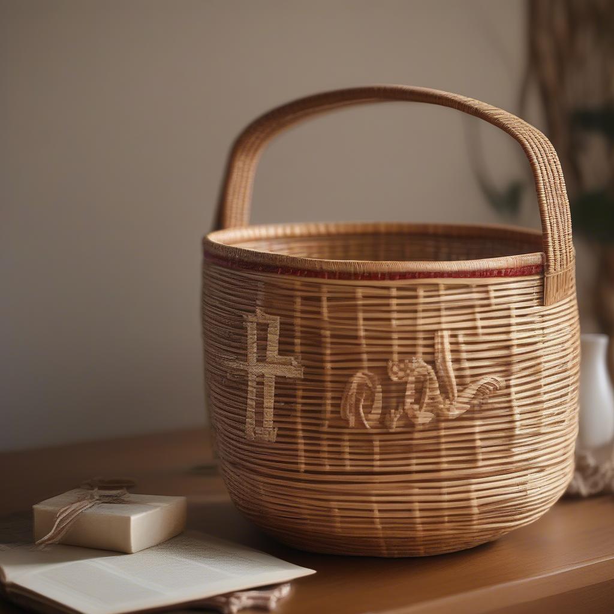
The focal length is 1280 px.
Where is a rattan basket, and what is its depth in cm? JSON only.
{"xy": [390, 361], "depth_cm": 80.0}
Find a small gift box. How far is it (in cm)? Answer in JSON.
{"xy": [108, 517], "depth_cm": 84.8}
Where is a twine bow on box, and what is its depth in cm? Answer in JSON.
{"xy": [86, 503], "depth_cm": 86.4}
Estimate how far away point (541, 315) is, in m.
0.83
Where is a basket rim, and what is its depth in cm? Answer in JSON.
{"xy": [340, 268], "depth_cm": 80.1}
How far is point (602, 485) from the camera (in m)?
1.00
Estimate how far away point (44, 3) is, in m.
1.11
